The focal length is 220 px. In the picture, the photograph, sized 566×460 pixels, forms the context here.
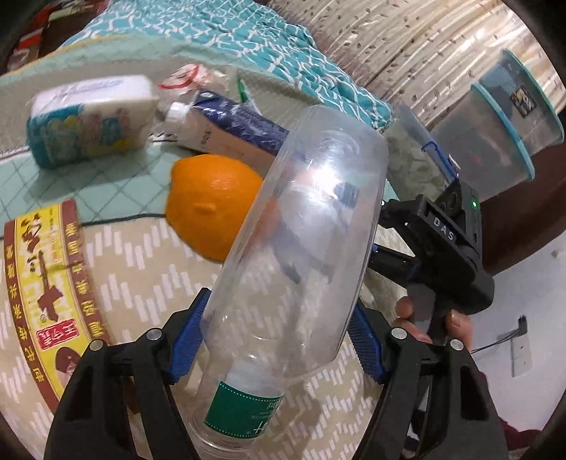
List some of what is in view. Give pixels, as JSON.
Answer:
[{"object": "tissue pack", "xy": [88, 117]}, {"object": "clear bottle", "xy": [301, 255]}]

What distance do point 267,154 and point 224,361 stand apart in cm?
15.7

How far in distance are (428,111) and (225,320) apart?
1.42m

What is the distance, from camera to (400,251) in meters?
0.34

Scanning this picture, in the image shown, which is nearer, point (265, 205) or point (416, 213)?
point (265, 205)

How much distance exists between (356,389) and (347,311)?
0.15m

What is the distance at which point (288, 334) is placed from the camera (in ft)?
0.24

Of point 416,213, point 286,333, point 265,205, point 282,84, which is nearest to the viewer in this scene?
point 286,333

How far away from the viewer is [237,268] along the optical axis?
8.5 centimetres

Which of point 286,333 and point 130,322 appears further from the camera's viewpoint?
point 130,322

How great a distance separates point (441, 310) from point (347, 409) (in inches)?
4.86

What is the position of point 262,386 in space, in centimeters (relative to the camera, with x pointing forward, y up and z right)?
(6.8, -5.6, -0.6)

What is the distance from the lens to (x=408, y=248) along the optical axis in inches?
14.64

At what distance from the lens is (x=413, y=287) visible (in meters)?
0.16

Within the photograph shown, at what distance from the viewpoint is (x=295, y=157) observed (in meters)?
0.10

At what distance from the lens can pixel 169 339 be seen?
69mm

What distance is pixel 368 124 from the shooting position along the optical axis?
0.64m

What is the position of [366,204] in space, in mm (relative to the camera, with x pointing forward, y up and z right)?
(96, 16, 42)
